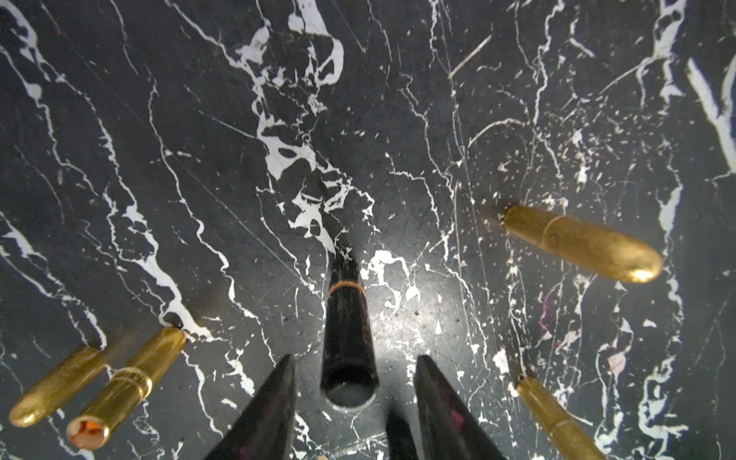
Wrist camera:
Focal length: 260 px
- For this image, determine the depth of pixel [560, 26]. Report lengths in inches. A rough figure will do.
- Roughly 5 inches
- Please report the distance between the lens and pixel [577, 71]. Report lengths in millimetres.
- Roughly 142 millimetres
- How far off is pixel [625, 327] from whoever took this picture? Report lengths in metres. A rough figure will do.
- Roughly 0.19 metres
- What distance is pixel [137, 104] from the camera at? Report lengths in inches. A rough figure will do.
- Roughly 5 inches
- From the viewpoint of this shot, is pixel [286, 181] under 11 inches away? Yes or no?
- Yes
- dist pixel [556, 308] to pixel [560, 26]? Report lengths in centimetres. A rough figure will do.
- Roughly 16 centimetres
